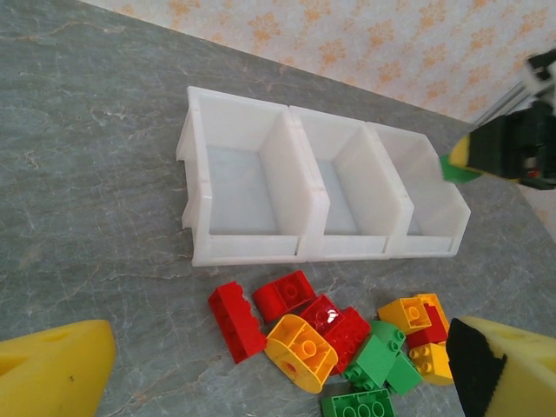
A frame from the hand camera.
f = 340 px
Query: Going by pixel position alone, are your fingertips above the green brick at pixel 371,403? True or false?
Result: True.
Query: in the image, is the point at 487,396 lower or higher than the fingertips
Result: Lower.
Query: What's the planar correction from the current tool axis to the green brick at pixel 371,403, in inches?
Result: Right by 3.4 in; down by 8.7 in.
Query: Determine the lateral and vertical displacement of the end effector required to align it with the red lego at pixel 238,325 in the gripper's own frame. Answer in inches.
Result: Left by 1.3 in; down by 5.6 in.
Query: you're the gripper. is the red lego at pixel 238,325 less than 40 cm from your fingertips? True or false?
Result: True.
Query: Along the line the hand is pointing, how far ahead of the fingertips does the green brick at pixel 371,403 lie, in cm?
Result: 13.3 cm.
